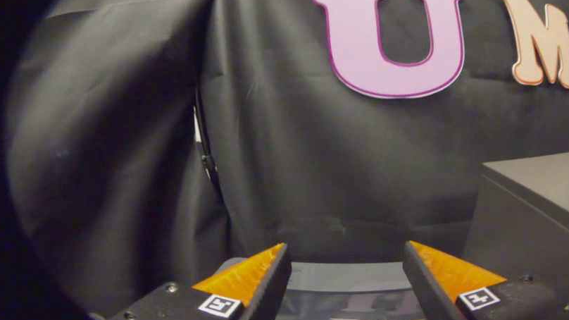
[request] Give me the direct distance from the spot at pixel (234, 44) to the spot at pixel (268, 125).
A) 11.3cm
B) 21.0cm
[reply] B
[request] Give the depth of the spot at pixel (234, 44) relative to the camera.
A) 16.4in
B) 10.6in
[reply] A
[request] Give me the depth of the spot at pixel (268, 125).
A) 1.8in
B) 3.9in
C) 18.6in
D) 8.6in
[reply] C
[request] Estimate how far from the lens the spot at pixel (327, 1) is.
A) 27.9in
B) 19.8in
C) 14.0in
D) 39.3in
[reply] C
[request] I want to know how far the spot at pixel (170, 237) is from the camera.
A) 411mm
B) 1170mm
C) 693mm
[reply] A
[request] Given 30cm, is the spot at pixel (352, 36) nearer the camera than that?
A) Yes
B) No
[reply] B
